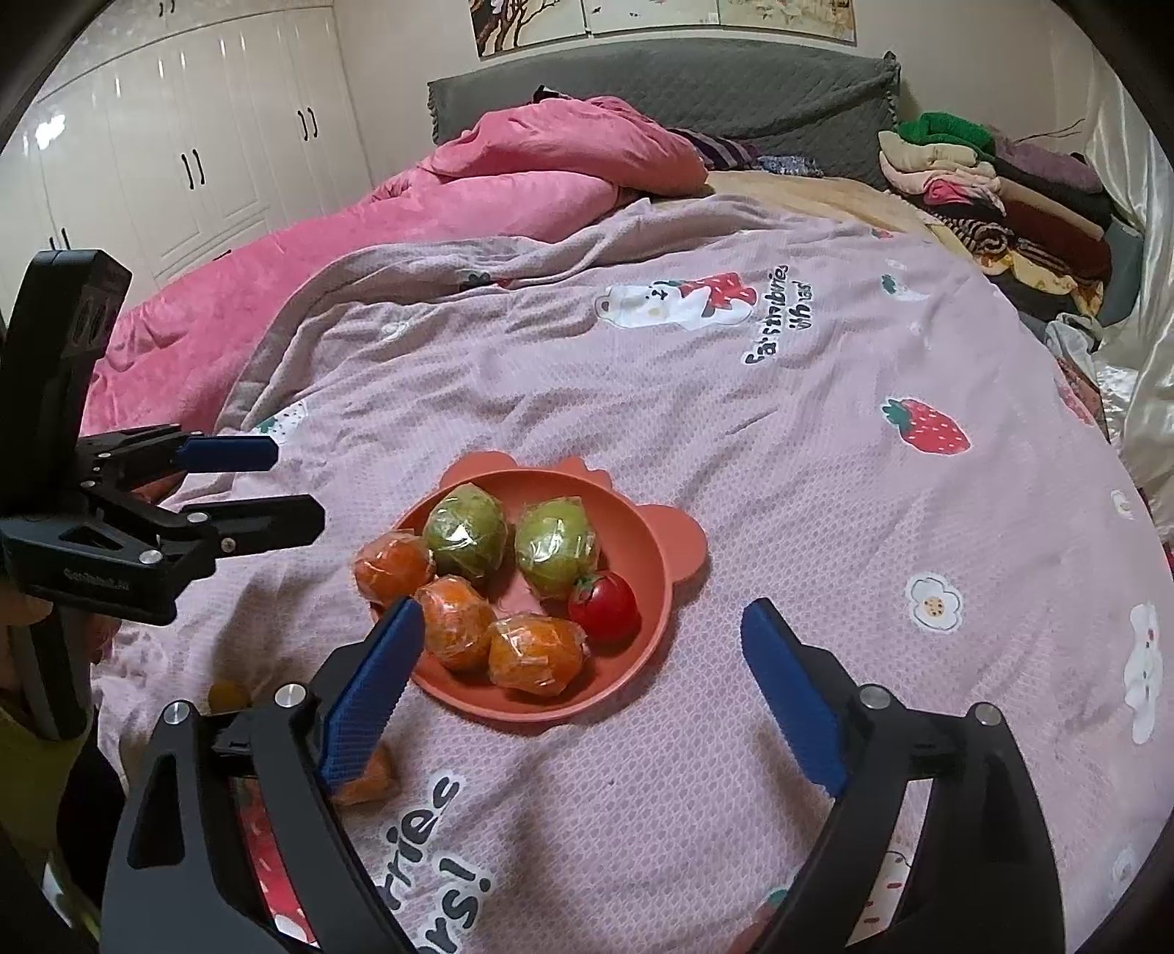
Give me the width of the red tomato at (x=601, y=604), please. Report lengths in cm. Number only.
2.9
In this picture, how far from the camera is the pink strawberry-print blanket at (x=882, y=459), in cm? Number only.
23.2
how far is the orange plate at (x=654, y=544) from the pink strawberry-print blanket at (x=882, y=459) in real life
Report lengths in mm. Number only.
159
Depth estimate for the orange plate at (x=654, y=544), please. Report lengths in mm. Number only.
207
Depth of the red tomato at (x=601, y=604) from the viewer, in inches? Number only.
7.2
